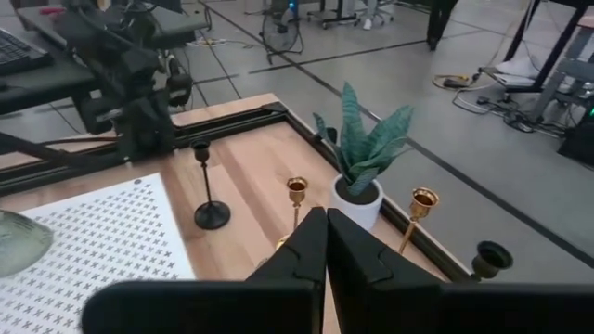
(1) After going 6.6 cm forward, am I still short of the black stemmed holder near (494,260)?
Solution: yes
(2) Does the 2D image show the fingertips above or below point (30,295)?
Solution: above
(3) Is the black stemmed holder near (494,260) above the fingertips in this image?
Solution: no
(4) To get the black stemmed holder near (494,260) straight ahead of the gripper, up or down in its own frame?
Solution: down
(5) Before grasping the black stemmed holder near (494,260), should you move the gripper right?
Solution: yes
